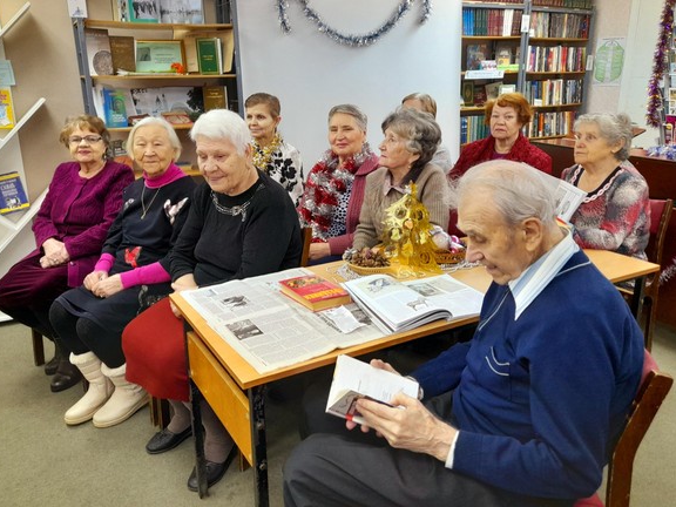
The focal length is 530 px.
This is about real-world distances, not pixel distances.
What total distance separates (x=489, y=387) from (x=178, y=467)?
4.54ft

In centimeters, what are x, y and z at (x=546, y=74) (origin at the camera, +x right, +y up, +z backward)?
(222, 191, -570)

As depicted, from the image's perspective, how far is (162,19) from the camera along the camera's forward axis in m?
3.58

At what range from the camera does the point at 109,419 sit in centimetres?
232

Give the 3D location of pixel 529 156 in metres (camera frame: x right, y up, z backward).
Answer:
(1.12, 0.57, -3.13)

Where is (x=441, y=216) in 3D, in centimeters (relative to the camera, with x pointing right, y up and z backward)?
(43, 15, -222)

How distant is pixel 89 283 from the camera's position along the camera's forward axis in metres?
2.41

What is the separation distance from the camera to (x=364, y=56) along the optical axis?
449 cm

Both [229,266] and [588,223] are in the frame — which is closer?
[229,266]

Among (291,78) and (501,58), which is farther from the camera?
(501,58)

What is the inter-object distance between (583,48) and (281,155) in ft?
13.9

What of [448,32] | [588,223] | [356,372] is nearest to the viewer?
[356,372]

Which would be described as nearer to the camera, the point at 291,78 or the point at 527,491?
the point at 527,491

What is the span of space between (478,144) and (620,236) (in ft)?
4.28

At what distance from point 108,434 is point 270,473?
78 cm

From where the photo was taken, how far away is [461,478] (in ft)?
3.71

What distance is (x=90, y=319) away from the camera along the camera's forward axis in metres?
2.21

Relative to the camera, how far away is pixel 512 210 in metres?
1.10

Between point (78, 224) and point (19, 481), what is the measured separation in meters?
1.31

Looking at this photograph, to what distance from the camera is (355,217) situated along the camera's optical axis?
8.87ft

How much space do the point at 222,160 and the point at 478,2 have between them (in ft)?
13.1

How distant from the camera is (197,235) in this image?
2.20m

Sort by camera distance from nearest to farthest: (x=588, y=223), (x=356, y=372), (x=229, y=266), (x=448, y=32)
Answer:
(x=356, y=372), (x=229, y=266), (x=588, y=223), (x=448, y=32)
